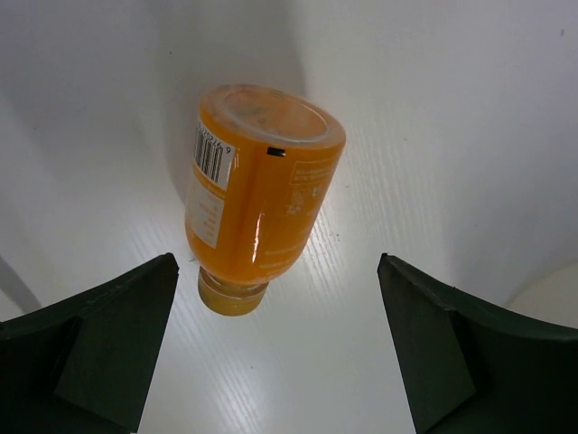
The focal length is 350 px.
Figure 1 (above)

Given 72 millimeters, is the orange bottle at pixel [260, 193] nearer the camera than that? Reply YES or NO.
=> NO
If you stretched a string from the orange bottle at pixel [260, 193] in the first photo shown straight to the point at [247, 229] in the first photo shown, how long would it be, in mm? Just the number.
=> 19
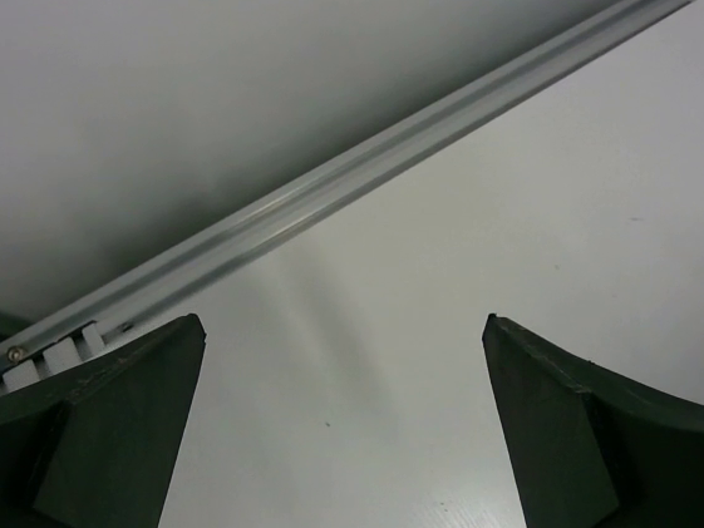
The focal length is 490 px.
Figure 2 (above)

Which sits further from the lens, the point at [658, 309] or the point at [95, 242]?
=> point at [95, 242]
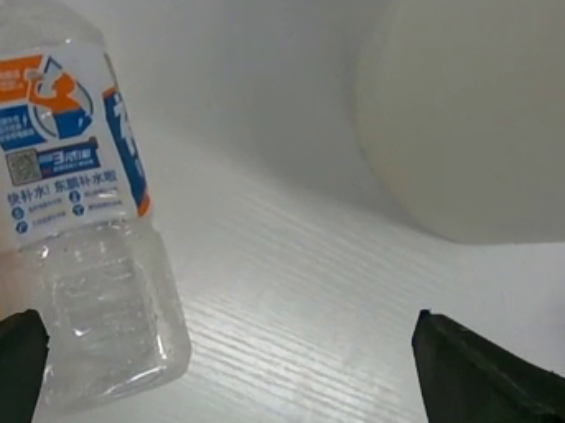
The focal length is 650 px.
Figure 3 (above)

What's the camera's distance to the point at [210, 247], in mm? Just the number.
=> 316
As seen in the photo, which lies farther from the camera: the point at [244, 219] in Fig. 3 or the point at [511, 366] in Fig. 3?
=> point at [244, 219] in Fig. 3
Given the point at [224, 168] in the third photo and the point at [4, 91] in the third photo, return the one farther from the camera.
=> point at [224, 168] in the third photo
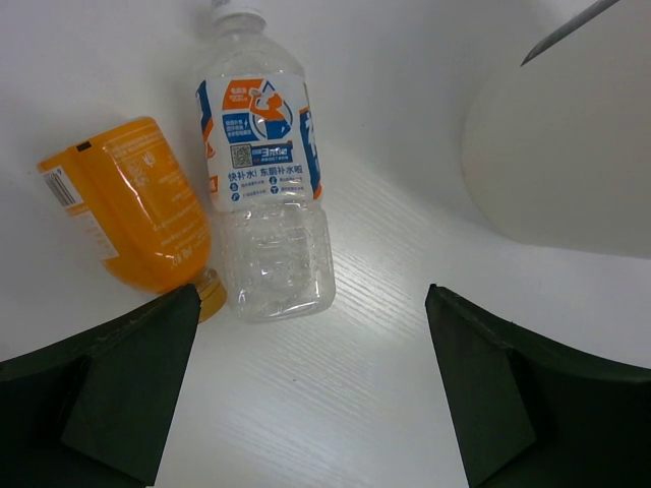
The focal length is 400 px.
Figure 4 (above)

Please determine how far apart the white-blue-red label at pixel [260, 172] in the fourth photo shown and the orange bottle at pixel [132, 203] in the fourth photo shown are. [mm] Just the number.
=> 66
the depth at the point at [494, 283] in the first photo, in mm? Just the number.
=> 274
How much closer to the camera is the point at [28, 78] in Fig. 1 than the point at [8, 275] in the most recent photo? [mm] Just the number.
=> 71
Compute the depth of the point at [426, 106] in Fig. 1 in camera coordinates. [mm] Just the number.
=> 207
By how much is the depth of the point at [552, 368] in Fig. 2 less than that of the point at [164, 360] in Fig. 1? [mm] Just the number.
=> 151
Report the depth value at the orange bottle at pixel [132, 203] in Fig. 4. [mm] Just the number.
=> 195
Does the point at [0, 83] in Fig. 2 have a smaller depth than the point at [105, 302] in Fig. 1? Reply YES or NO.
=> NO
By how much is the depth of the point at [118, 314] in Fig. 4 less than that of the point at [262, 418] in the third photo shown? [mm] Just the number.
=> 59
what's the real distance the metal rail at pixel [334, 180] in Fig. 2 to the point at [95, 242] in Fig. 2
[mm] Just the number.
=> 207
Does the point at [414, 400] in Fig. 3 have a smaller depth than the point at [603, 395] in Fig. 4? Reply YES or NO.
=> NO
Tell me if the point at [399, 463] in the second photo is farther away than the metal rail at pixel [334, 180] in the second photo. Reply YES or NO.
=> NO
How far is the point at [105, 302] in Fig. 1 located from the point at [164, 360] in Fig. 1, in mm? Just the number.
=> 181
